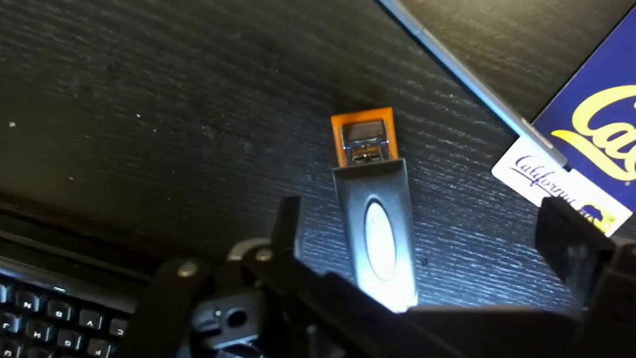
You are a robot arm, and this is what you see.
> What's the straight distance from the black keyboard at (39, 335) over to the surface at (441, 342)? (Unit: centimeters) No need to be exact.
~29 cm.
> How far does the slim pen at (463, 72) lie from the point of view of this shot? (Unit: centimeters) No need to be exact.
~23 cm.
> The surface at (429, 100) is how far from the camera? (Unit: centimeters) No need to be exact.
~25 cm.
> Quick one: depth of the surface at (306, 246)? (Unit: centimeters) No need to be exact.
~29 cm.
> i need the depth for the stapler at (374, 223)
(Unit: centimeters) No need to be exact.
~19 cm.
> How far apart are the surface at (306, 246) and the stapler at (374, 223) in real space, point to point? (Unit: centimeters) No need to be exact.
~11 cm.
